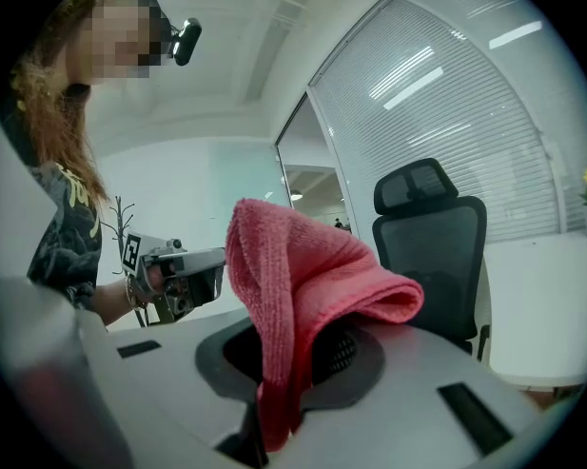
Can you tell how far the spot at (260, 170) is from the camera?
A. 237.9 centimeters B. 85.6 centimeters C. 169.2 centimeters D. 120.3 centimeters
C
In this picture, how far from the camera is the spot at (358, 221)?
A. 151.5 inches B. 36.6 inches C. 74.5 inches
B
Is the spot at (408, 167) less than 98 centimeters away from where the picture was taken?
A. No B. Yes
B
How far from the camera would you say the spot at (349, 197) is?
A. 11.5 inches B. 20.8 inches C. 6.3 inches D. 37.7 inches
D
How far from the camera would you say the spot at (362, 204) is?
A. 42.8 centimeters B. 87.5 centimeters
B
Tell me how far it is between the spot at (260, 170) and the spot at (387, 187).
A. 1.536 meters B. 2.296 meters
A
